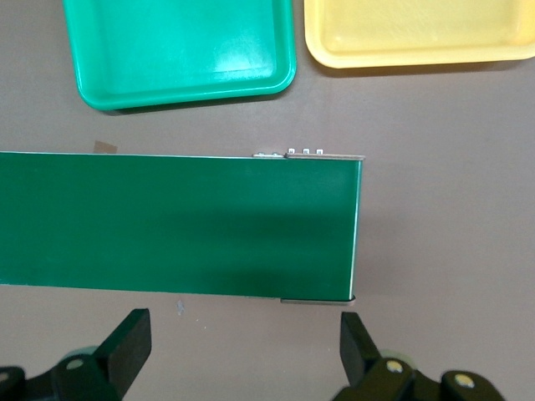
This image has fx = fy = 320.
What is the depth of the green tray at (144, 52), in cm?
36.3
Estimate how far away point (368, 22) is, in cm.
36.5
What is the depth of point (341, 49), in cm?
37.0
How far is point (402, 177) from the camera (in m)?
0.391
